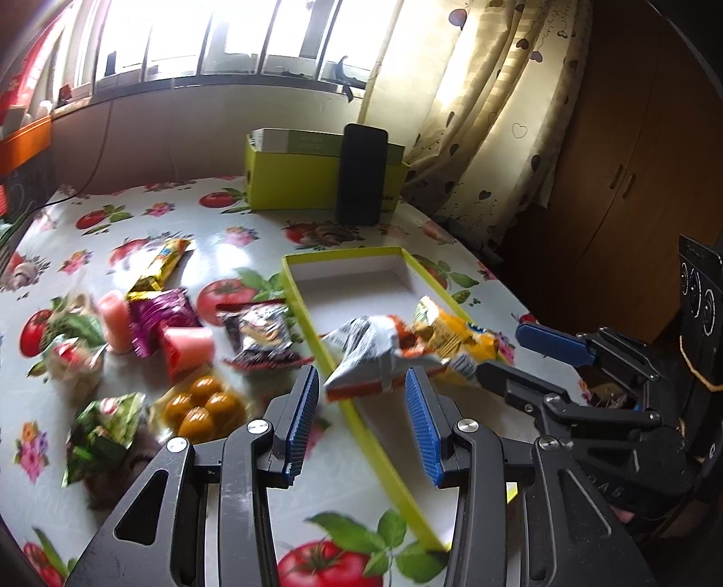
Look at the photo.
How far back from the lens is point (551,290) (cm)? Answer in JSON.

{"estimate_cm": 83.6}

Need depth of point (591,249) from the camera. Use cm. Answer in JSON.

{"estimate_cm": 68.2}

Determine the distance from point (205,406) to point (203,478). Use cm. Answer in JSON.

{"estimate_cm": 10.9}

50 cm: is point (157,241) farther than that from the camera? Answer in JSON.

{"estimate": false}

Which is the more distant of point (440,274) and point (203,478)? Answer in JSON.

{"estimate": "point (440,274)"}

Which of these is closer to the viewer: point (205,406) or point (398,412)? Answer in JSON.

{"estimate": "point (205,406)"}

What is the Euclidean distance between point (591,249) and point (157,241) (cm)? Answer in JSON.

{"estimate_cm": 112.3}

Please give distance of point (398,412) from point (440,274). Use cm. Answer in JSON.

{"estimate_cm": 23.3}

